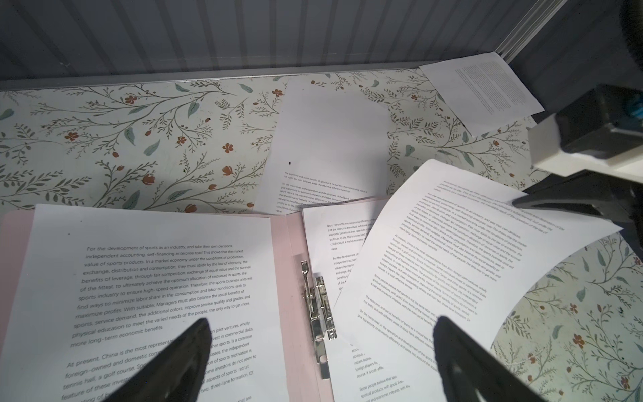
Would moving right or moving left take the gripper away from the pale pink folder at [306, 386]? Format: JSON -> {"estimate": "right"}
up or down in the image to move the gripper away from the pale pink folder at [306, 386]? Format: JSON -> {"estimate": "up"}
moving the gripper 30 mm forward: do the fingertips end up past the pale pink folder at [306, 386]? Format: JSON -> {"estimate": false}
